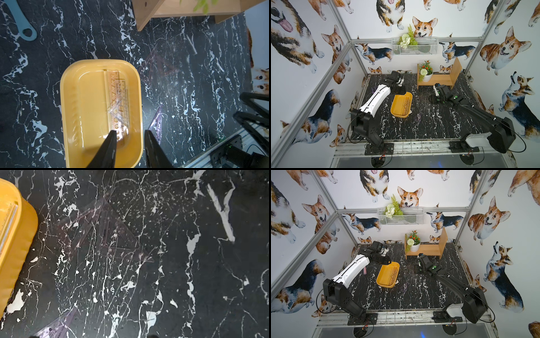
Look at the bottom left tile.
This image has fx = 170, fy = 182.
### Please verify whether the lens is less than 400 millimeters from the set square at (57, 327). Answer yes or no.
Yes.

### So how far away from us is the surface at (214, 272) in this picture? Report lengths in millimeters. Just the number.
260

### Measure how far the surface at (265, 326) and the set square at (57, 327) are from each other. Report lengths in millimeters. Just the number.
270

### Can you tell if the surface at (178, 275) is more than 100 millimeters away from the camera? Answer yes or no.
Yes.

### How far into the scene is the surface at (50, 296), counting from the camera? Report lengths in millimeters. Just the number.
265

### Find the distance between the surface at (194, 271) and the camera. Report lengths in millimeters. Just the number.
261

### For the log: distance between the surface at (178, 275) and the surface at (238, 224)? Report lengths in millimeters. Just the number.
100

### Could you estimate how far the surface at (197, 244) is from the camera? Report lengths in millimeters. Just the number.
266

